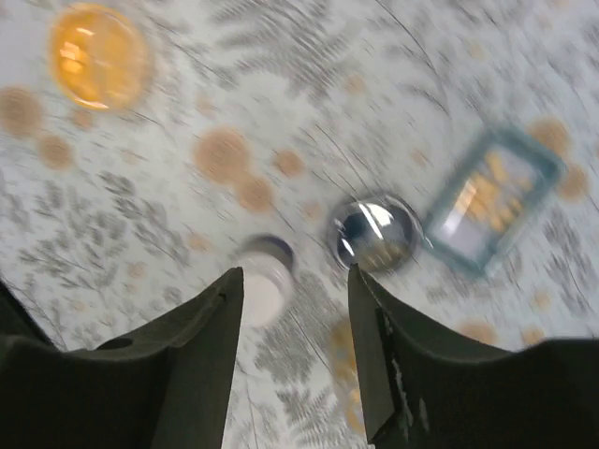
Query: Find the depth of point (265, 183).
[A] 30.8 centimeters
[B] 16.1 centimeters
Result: [A]
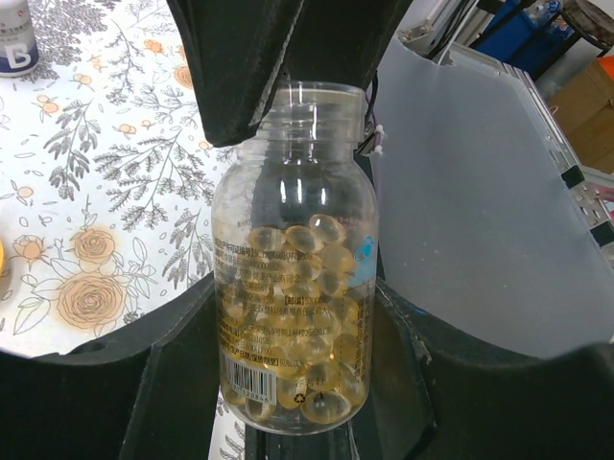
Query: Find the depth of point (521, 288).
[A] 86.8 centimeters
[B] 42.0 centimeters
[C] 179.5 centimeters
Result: [B]
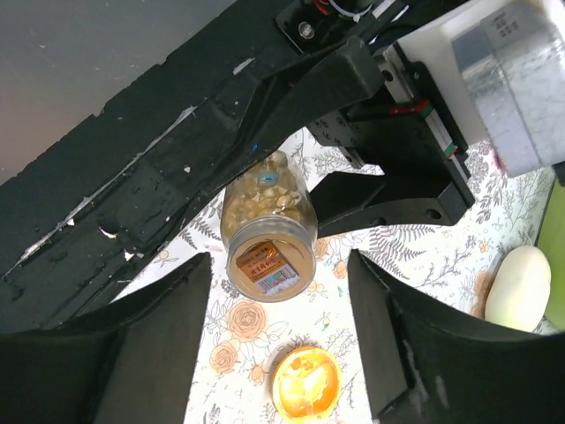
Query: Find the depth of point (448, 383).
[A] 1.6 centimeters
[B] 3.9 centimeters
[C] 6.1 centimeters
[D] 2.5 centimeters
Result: [C]
